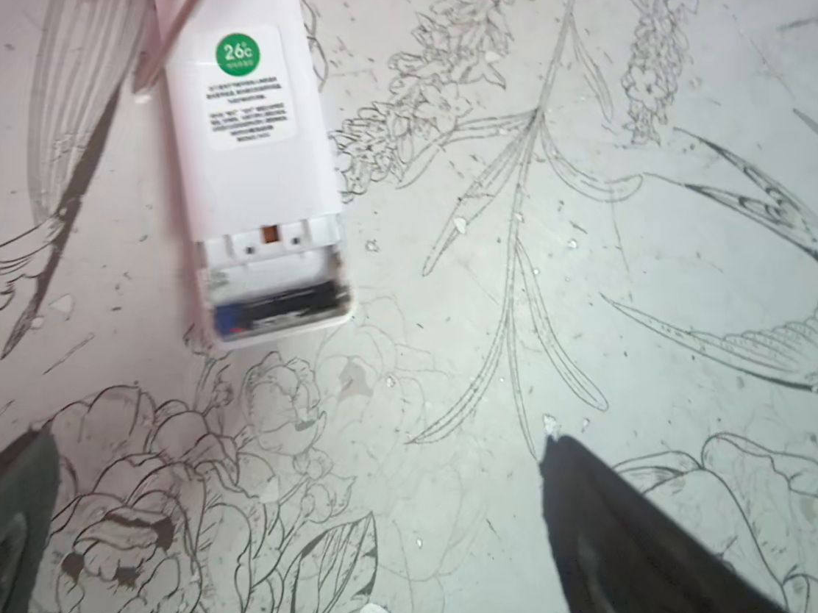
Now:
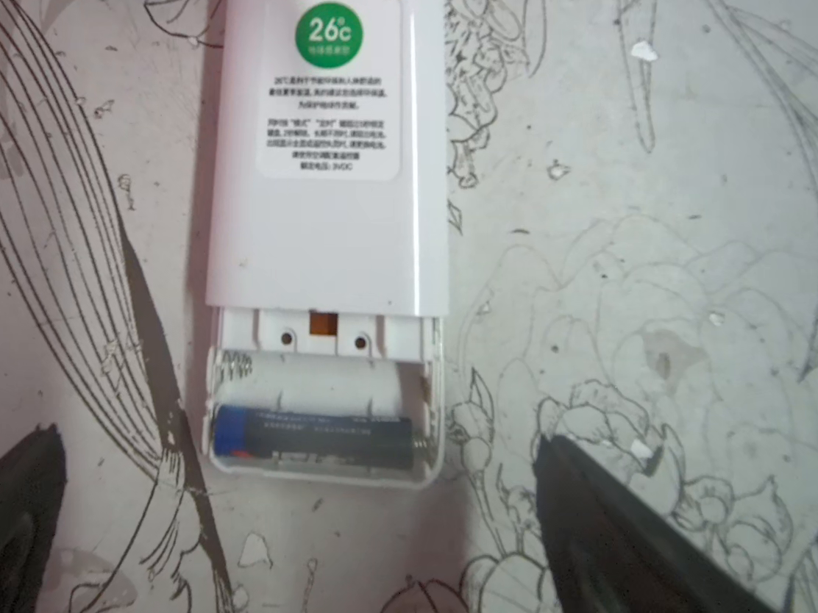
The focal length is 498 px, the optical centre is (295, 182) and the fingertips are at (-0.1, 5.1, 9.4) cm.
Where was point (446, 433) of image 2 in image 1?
[211, 327]
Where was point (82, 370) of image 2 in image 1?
[41, 135]
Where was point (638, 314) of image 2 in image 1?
[355, 348]
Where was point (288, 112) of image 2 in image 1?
[222, 107]
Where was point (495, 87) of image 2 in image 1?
[375, 178]
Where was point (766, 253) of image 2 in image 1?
[438, 371]
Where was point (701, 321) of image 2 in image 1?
[382, 377]
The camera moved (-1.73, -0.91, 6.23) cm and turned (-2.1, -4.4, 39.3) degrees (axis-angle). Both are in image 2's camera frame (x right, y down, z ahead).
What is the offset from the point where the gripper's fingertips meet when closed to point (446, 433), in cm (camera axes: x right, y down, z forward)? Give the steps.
Same point in image 1: (211, 327)
Lens distortion: small
Without the rotation = (211, 327) rotated by (2.1, 4.4, -39.3) degrees = (351, 316)
Shift in y = 316 - 433 = -117 px
Pixels from centre = 316 - 182 = 134 px
Depth = (focal length · move down - pixels from centre · move ahead) / shift = (498 · (-0.91) - 134 · 6.23) / (-117) = (-453.18 - 834.82) / (-117) = -1288 / (-117) = 11.0 cm
Right of the camera ≈ 3.3 cm
Down from the camera ≈ 5.2 cm
Offset = (right, down, depth) - fingertips = (3.3, 5.2, 11.0) - (-0.1, 5.1, 9.4) = (3.4, 0.1, 1.6) cm
Is that point where the fingertips would close? maybe
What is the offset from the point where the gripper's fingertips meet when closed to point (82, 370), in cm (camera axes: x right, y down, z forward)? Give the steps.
Same point in image 1: (41, 135)
Lens distortion: small, but non-square pixels can throw off triangulation
Estimated depth ≈ 12.6 cm
Right of the camera ≈ -5.4 cm
Down from the camera ≈ 4.5 cm
Offset = (right, down, depth) - fingertips = (-5.4, 4.5, 12.6) - (-0.1, 5.1, 9.4) = (-5.3, -0.6, 3.2) cm
Is that point where the fingertips would close? no
